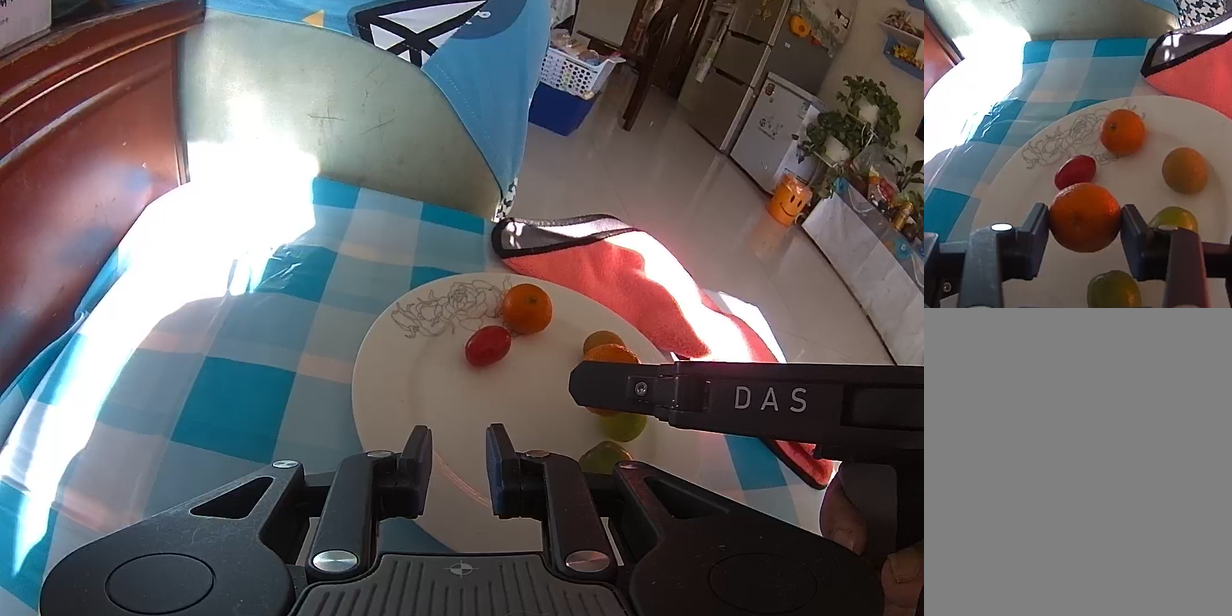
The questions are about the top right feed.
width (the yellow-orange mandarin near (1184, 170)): 2.8 cm
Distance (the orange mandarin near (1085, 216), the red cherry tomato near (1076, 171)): 10.4 cm
